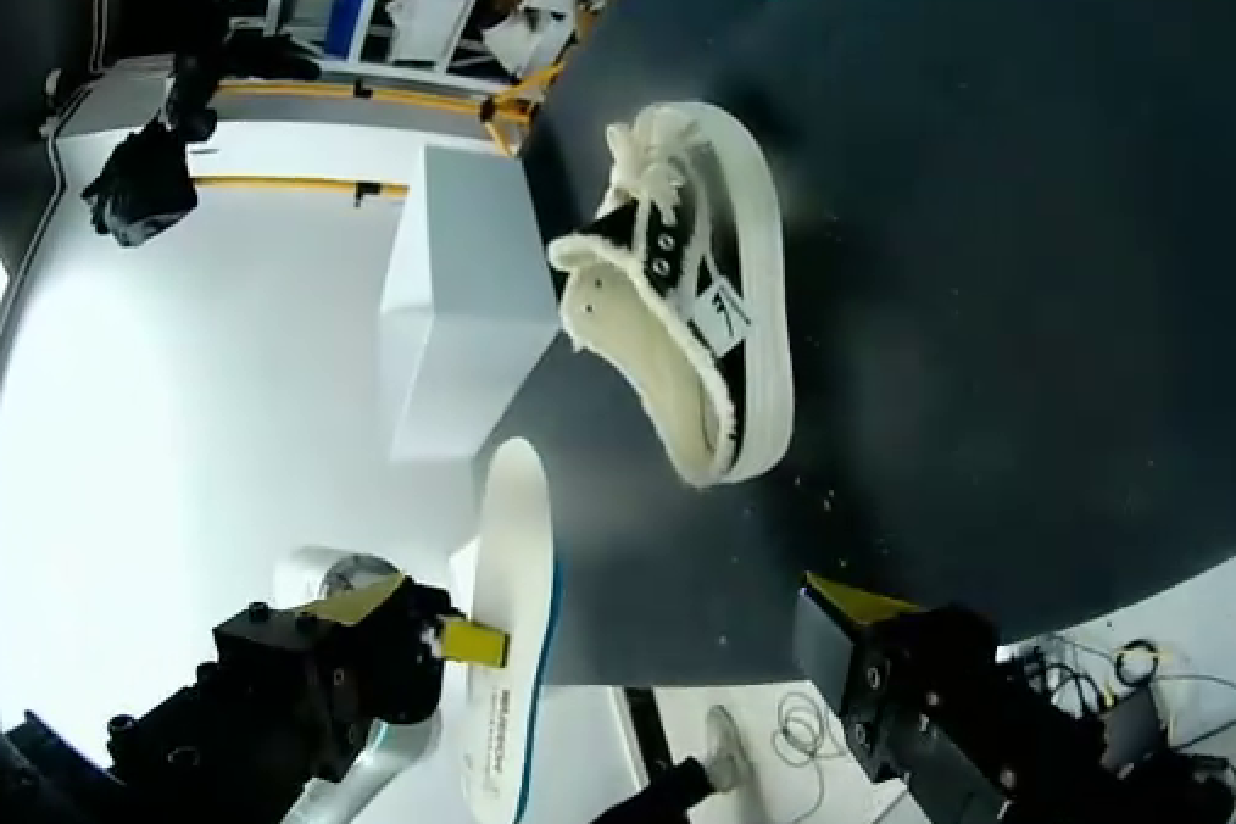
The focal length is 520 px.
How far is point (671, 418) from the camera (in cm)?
31.5
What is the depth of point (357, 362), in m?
1.712
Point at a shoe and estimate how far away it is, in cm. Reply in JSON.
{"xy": [674, 291], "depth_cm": 25.9}
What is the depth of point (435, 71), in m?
1.921
